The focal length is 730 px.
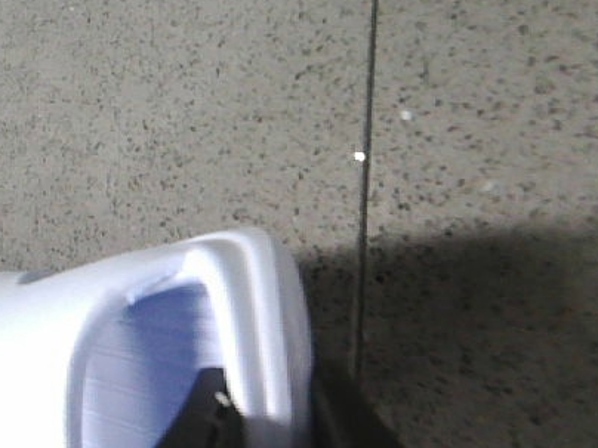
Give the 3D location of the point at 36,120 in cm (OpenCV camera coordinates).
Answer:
(-14.1, -5.5, 38.4)

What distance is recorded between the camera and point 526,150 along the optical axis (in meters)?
0.215

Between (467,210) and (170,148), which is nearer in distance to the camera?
(467,210)

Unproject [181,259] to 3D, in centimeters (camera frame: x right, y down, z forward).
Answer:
(-1.9, 0.6, 11.7)

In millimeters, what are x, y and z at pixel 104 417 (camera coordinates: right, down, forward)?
(-35, 34, 128)

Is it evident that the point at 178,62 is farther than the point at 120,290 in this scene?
Yes

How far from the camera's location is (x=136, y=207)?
1.030 ft

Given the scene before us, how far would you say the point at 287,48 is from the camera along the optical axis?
0.283m

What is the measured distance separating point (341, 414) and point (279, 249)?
2.9 cm

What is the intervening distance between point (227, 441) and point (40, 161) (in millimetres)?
312

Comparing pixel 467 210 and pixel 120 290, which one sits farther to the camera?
pixel 467 210

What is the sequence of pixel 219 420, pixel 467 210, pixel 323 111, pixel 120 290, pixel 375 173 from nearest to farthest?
pixel 219 420 < pixel 120 290 < pixel 467 210 < pixel 375 173 < pixel 323 111

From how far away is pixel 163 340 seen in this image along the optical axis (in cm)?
12.4

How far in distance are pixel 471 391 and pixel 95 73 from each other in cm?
24.8

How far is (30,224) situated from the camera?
1.183 ft

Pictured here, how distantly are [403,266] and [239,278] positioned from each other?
12.8cm

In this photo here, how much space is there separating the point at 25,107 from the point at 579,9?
0.954ft

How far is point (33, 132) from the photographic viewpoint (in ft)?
1.256

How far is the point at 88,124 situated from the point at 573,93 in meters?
0.229

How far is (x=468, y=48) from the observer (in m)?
0.235

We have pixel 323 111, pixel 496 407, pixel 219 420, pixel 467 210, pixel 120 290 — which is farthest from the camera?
pixel 323 111

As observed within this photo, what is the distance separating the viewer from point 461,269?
217mm

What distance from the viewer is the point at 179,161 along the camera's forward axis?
0.998ft
